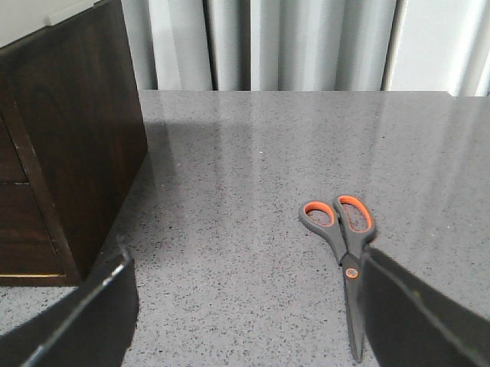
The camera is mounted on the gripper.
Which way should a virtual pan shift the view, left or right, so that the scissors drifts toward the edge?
Left
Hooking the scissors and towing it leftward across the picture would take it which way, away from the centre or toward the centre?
Toward the centre
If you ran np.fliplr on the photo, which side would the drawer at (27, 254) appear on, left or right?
Right
